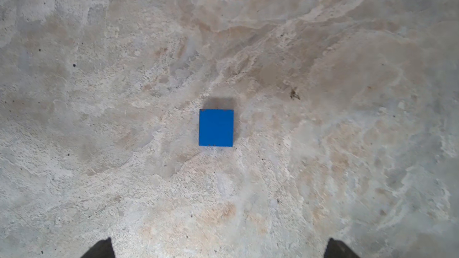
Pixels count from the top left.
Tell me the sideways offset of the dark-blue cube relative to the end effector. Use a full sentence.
The lateral shift required before the jaws line up with the dark-blue cube is 0.1 cm to the right.
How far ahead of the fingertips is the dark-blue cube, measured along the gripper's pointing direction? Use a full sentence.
Looking down the gripper's axis, the fingertips are behind the dark-blue cube by 12.1 cm.
